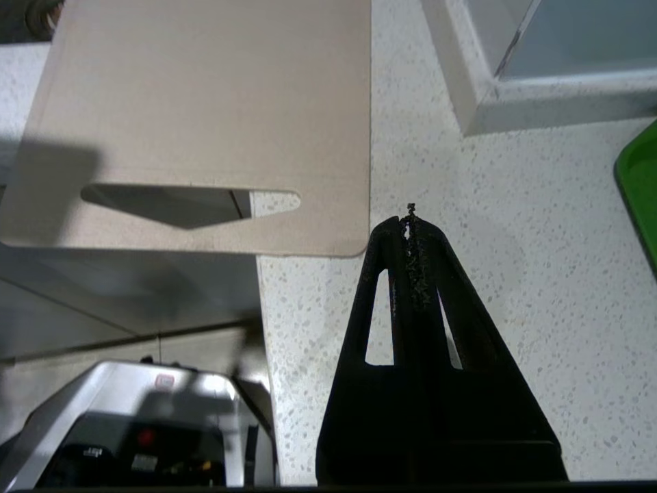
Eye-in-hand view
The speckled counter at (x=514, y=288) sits 30cm from the camera.
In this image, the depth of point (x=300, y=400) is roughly 28cm.
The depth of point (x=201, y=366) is 112cm.
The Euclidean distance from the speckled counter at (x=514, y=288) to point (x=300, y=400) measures 16cm.
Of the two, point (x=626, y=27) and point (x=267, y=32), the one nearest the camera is point (x=626, y=27).
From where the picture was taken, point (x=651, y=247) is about 30cm away.
